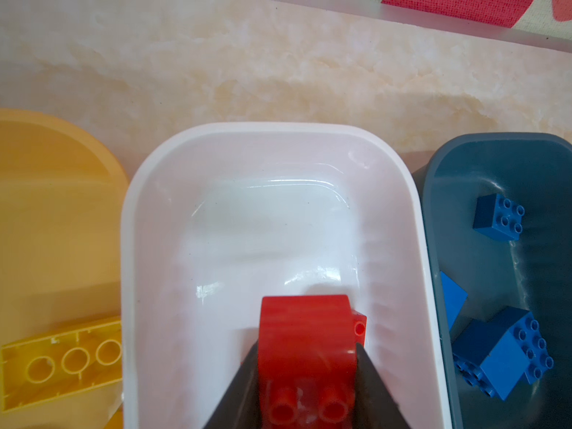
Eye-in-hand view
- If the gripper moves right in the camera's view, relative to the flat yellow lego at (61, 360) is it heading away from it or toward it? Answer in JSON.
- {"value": "away from it"}
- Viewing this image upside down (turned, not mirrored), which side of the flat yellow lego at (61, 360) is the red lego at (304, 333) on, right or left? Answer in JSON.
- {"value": "left"}
